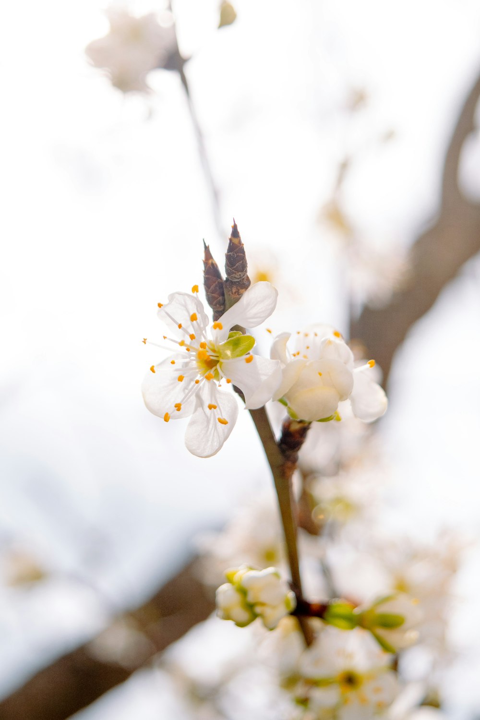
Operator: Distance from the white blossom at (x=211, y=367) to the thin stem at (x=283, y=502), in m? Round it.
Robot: I'd say 0.02 m.
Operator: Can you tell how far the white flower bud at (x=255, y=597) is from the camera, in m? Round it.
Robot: Somewhere near 0.09 m.
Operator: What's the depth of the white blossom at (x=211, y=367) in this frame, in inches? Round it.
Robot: Around 4 in.
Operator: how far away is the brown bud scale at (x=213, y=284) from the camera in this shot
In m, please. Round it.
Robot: About 0.08 m.
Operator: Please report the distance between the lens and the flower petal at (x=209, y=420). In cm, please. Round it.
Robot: 9 cm from the camera.
